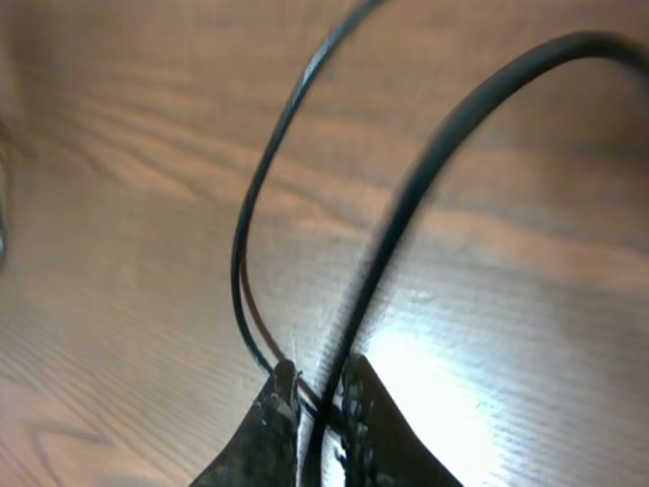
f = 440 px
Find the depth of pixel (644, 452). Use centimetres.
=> Roughly 15.4 cm
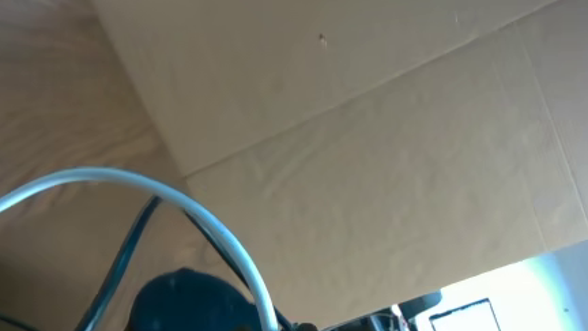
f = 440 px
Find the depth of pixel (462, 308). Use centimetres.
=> Roughly 305.3 cm
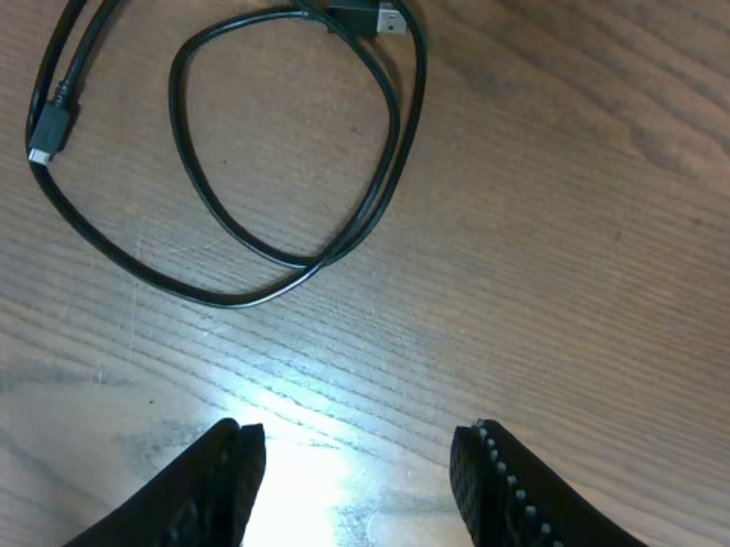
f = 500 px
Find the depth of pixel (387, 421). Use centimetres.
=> Roughly 24.5 cm
